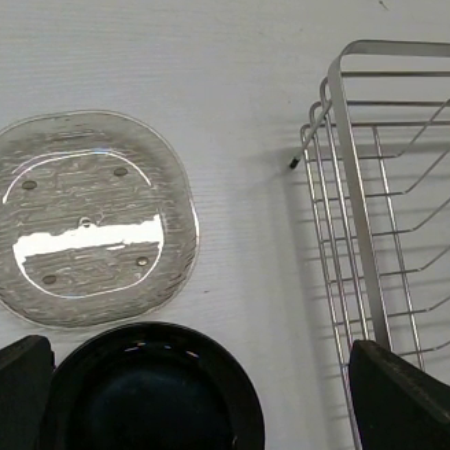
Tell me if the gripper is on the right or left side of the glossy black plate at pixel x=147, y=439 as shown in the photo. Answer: right
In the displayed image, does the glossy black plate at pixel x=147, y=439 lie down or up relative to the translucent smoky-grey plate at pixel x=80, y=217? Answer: down
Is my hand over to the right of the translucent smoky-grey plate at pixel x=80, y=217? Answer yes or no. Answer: yes
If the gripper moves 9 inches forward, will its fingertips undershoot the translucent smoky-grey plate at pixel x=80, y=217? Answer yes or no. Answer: no
